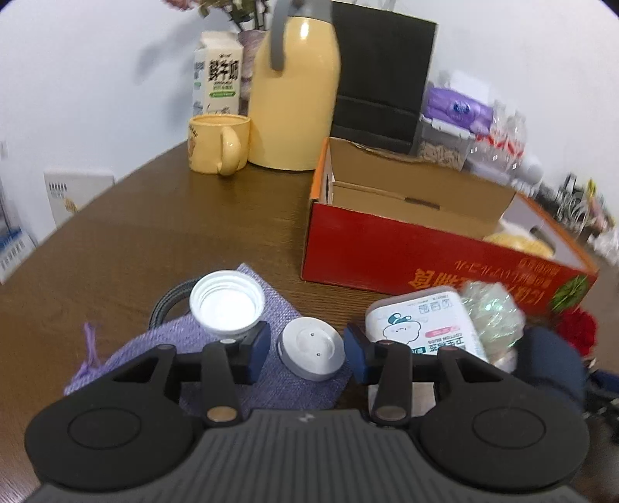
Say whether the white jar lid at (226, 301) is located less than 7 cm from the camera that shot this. Nope
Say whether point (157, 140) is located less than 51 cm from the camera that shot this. Nope
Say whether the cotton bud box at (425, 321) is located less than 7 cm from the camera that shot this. Nope
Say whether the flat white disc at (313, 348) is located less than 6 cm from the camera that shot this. Nope
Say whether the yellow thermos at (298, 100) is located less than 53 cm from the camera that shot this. Yep
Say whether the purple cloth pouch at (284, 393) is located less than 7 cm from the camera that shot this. Nope
